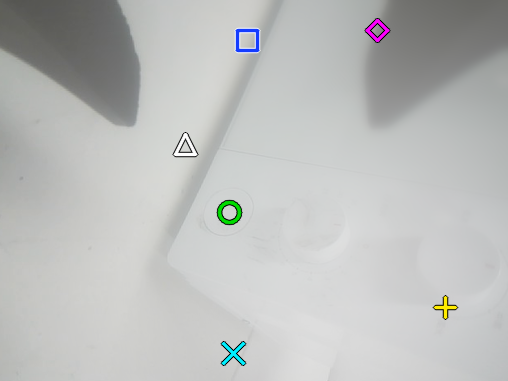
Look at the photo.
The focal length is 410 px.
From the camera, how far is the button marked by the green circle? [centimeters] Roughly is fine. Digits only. 27
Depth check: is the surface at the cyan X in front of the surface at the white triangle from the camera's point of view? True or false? False
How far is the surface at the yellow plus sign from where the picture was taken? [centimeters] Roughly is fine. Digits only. 21
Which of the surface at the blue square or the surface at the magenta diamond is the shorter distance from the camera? surface at the magenta diamond
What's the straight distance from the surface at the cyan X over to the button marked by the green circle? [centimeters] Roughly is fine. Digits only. 24
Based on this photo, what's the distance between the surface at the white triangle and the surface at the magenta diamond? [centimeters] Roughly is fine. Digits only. 20
